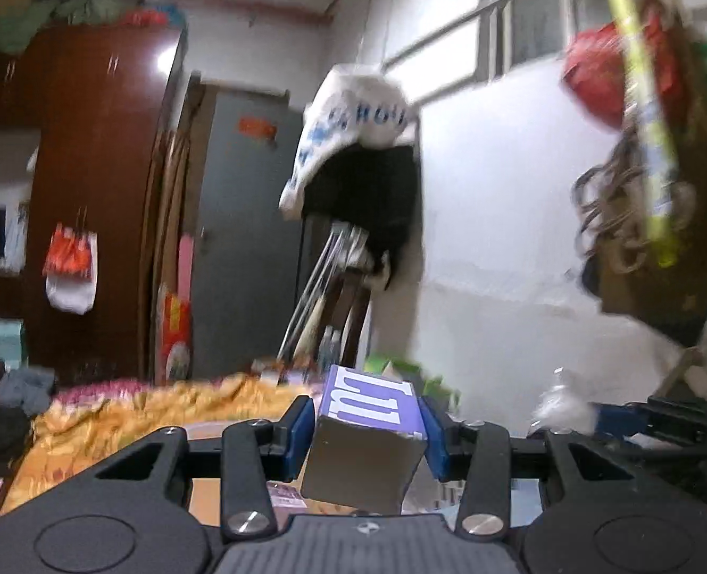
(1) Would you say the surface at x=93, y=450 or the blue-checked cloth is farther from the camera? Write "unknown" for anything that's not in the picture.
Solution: unknown
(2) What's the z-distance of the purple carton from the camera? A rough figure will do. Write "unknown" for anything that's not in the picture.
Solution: About 0.1 m.
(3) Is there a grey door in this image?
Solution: Yes.
